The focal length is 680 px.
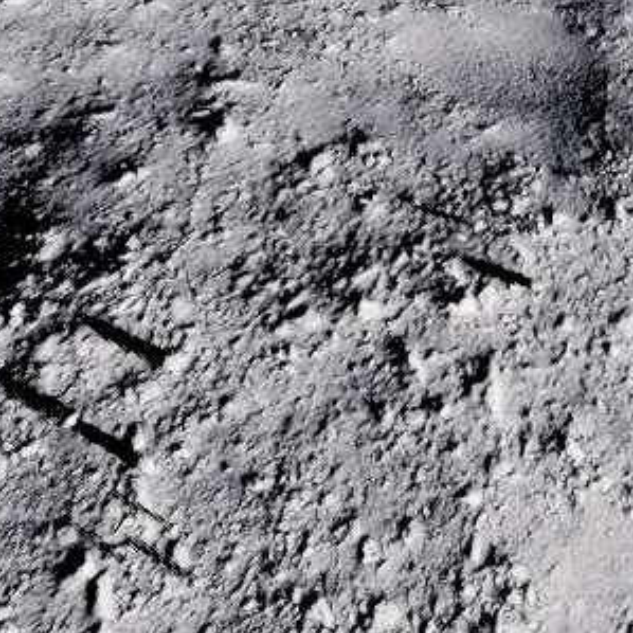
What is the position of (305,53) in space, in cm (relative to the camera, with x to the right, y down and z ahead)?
(-2, -103, 274)

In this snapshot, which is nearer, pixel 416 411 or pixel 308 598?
pixel 308 598

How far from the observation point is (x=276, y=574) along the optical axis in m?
1.57

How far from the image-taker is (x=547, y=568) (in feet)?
5.21

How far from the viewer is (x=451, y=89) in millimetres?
2677

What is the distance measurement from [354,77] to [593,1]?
1.42m

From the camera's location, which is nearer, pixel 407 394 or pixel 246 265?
pixel 407 394

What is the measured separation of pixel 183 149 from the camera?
7.80 feet

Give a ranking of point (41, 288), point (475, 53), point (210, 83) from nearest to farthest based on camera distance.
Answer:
point (41, 288) < point (210, 83) < point (475, 53)

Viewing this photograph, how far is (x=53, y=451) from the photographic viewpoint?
5.69 ft

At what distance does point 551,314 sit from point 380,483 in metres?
0.80

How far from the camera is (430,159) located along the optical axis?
243cm

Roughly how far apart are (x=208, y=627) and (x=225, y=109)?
1.74 meters

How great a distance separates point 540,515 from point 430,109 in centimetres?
161

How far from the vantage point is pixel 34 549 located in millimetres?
1598

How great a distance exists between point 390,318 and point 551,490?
671mm

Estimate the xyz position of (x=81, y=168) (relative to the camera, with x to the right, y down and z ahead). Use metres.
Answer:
(-0.72, -0.47, 2.30)

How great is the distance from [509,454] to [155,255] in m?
1.18

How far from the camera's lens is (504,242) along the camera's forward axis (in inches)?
87.1

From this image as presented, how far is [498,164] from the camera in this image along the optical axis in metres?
2.44

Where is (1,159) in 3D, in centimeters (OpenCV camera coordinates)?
(-96, -48, 230)

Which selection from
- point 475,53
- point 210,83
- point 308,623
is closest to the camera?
point 308,623
